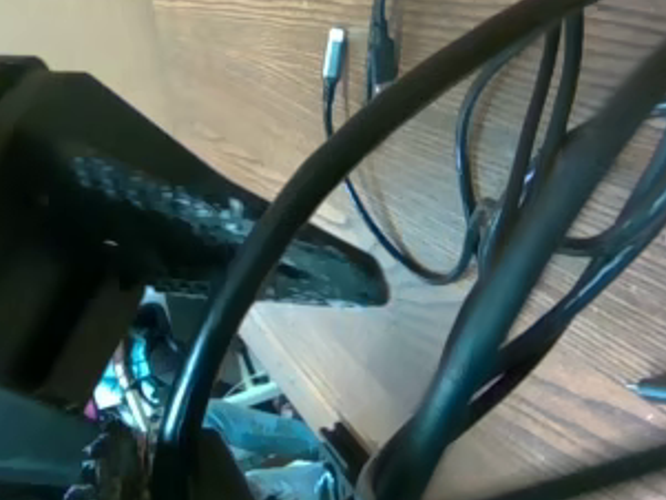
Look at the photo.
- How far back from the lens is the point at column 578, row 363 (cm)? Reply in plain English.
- I'd estimate 32.0 centimetres.
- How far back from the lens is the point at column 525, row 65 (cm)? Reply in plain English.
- I'd estimate 29.4 centimetres.
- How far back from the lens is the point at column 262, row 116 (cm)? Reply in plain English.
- I'd estimate 57.3 centimetres.
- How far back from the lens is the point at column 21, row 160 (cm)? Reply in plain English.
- I'd estimate 14.1 centimetres.
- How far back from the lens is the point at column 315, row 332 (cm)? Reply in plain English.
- I'd estimate 59.7 centimetres.
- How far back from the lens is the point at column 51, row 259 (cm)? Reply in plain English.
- I'd estimate 15.6 centimetres.
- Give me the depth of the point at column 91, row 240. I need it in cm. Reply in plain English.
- I'd say 16.5 centimetres.
